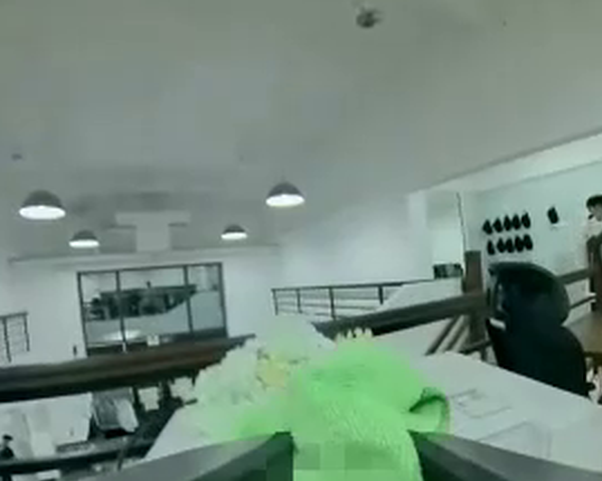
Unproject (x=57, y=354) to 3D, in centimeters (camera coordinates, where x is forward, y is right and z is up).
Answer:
(598.8, -502.5, -223.2)

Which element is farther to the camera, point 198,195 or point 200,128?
point 198,195

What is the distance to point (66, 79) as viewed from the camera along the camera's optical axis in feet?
10.19

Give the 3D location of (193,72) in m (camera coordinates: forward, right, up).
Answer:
(3.434, -1.177, 1.809)

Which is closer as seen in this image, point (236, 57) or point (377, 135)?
point (236, 57)

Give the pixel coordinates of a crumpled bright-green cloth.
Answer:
(334,399)

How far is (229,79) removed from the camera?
142.20 inches

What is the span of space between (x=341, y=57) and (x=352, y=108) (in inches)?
36.66

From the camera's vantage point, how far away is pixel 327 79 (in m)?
3.74

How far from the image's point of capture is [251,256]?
8207mm

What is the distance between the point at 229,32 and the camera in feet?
9.83

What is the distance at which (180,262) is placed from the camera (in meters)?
7.66

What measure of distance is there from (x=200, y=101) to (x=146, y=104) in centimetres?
63.8

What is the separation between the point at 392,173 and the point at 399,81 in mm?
1242

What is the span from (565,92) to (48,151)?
19.937 ft

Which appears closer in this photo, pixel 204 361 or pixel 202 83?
pixel 204 361

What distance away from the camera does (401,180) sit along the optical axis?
440.8 cm

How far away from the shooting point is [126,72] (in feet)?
10.69
